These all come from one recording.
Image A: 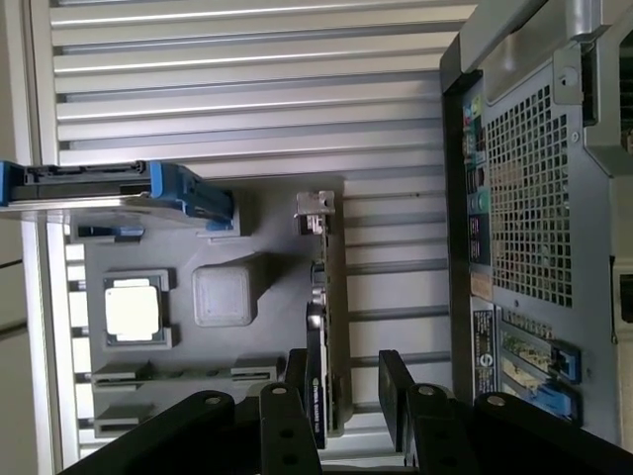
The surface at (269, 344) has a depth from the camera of 12.7 inches.
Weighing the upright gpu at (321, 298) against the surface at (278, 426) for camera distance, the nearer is the surface at (278, 426).
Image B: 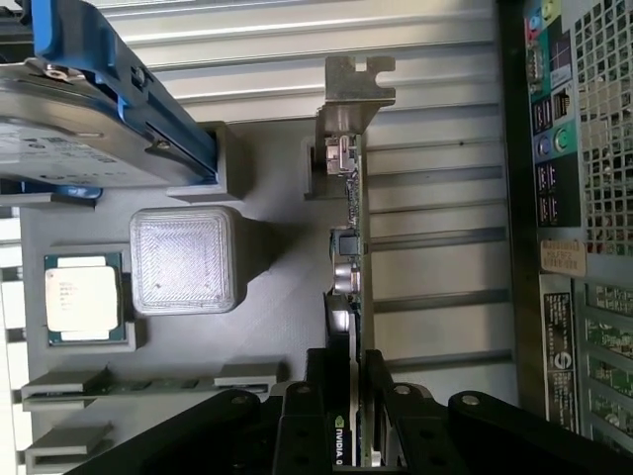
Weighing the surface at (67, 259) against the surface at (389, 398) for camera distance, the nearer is the surface at (389, 398).
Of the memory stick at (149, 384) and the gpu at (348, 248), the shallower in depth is the gpu.
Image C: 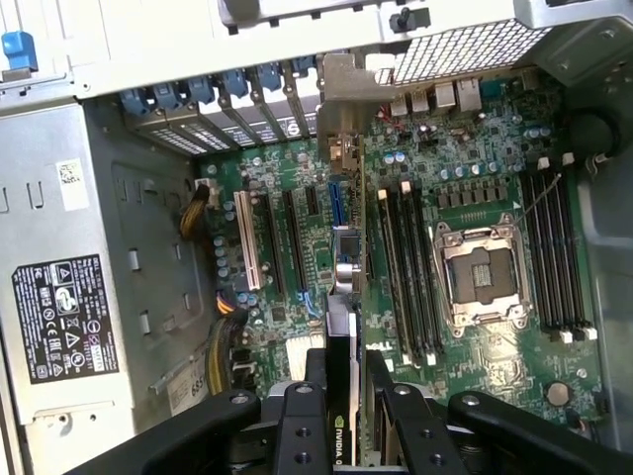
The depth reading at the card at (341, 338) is 5.9 inches.
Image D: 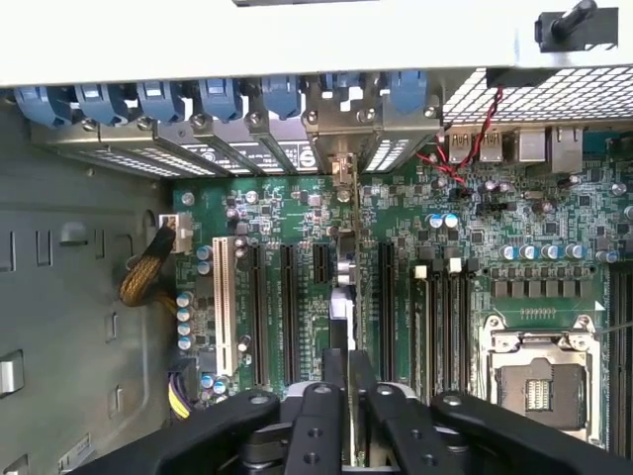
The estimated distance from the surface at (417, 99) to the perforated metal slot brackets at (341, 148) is 1.9 inches.
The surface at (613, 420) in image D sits 9.6 inches from the camera.
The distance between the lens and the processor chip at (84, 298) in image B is 8.9 inches.
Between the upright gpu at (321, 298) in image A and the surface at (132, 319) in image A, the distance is 6.4 inches.
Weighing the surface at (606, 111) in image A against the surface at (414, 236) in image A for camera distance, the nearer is the surface at (606, 111) in image A.
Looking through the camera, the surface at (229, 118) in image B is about 9.6 inches away.
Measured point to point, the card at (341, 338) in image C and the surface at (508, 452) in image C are 2.7 inches apart.
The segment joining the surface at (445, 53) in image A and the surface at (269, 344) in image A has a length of 10.6 inches.
